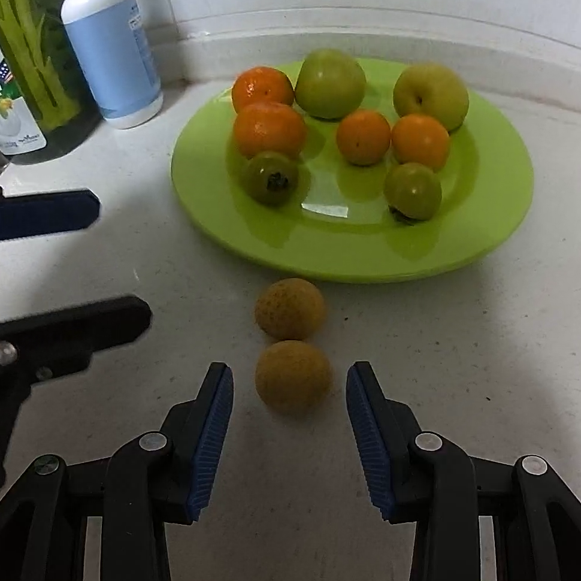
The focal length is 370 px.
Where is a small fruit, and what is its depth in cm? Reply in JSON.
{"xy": [289, 310], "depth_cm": 14.0}
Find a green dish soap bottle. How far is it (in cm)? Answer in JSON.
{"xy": [49, 102], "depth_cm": 23.6}
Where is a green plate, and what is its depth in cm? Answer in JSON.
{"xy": [338, 232], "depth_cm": 17.5}
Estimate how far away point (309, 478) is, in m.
0.122
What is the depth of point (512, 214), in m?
0.159
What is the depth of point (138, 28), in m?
0.223
